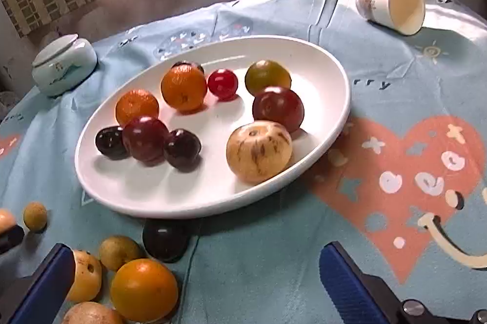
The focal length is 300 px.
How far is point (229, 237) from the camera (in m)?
0.189
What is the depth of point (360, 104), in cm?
23.2
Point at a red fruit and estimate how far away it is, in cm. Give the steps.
Location: (280, 105)
Edge pixels: (255, 98), (303, 116)
Size in the image = √((303 - 255)² + (116 - 98)²) = 51 px
True size ≈ 3.9 cm
Distance from the camera = focal length × true size / size in the image = 300 × 3.9 / 51 = 22.9 cm
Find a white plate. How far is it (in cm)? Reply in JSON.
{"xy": [128, 187], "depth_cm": 24.8}
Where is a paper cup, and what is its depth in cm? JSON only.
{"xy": [394, 4], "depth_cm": 26.4}
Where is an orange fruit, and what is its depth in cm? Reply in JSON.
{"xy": [144, 290], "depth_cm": 14.9}
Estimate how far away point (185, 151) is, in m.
0.227
